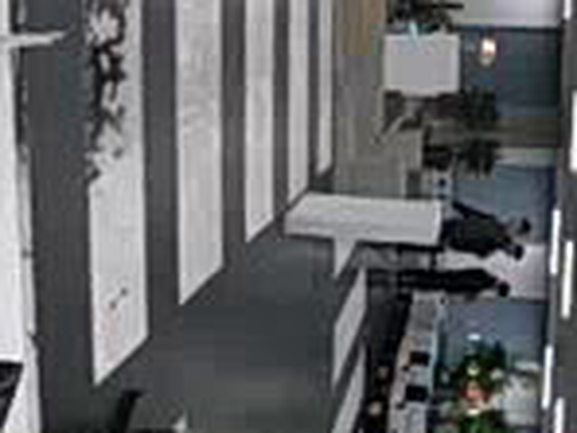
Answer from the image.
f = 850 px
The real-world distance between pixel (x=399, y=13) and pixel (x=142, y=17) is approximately 7.02 meters.
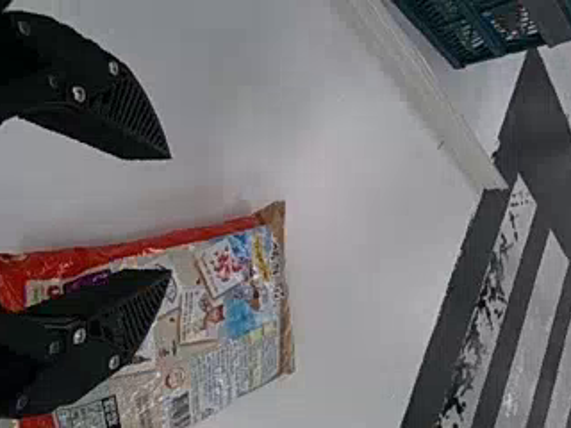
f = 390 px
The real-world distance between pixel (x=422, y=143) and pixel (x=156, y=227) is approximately 0.38 meters.
